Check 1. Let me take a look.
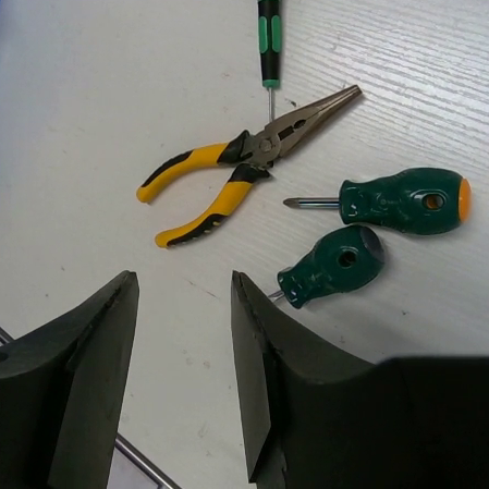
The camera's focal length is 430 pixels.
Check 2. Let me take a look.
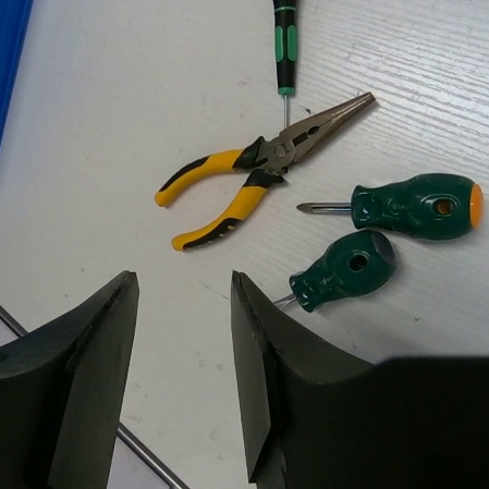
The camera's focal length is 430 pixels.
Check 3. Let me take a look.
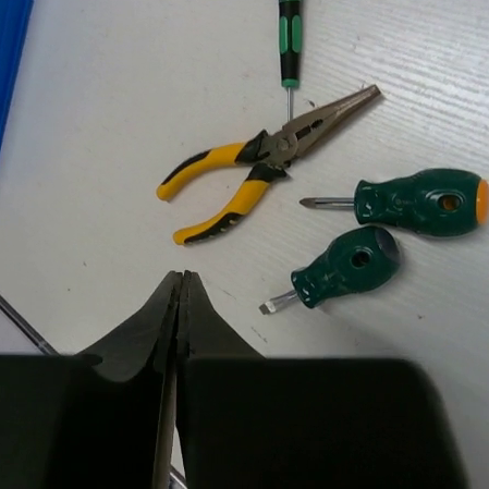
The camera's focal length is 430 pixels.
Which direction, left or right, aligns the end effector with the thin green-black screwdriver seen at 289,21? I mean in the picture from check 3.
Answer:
Going by the photo, right.
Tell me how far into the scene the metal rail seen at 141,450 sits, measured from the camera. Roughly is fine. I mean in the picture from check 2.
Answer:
Somewhere near 14 inches.
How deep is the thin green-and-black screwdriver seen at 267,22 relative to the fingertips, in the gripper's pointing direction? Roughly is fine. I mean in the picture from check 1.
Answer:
It's 7 inches.
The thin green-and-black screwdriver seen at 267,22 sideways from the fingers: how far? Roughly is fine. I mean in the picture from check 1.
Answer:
Around 2 inches right.
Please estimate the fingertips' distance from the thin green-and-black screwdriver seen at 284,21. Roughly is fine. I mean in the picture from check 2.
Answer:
That's about 8 inches.
